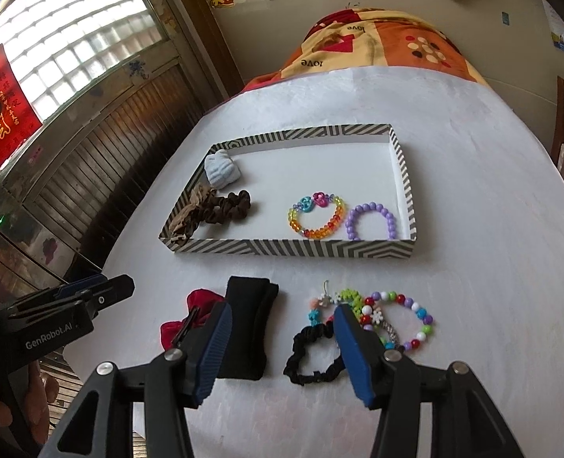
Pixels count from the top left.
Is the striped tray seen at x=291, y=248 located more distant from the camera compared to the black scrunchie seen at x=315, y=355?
yes
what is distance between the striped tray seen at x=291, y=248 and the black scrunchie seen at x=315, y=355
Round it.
12 centimeters
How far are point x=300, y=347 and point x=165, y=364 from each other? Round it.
17 centimeters
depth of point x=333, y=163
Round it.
36 centimeters
